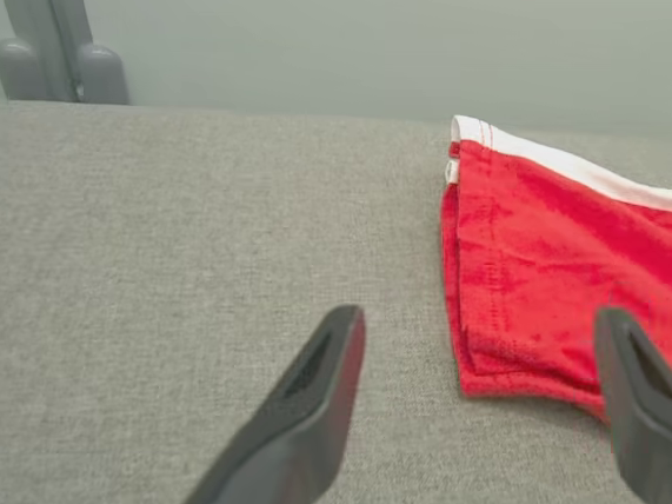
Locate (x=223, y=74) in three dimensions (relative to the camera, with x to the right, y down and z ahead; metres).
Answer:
(-0.109, -0.178, 0.630)

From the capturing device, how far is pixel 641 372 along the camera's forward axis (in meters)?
0.077

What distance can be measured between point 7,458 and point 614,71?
646 mm

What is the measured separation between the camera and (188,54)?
61.7 centimetres

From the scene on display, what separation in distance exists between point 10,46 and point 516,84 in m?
0.489

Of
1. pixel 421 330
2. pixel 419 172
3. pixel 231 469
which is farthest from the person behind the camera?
pixel 419 172

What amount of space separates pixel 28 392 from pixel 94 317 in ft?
0.109

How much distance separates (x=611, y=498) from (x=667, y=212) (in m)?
0.153

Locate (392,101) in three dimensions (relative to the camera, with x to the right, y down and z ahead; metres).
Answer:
(0.064, -0.165, 0.646)

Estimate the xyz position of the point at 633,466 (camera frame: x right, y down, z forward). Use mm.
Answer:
(42, 30, 73)

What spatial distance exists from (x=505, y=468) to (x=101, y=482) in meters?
0.122

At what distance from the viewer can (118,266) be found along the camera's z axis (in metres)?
0.240

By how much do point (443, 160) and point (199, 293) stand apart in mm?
158

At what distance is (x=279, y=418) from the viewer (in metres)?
0.082

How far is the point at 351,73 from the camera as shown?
2.050 feet

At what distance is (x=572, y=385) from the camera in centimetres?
18.6

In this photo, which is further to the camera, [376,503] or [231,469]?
[376,503]

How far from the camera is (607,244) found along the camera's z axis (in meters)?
0.245

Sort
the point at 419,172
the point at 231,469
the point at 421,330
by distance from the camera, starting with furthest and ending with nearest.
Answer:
1. the point at 419,172
2. the point at 421,330
3. the point at 231,469

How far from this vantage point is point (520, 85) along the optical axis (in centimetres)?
62.7

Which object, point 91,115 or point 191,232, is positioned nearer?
point 191,232

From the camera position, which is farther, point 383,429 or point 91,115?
point 91,115

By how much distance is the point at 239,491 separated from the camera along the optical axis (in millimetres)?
72
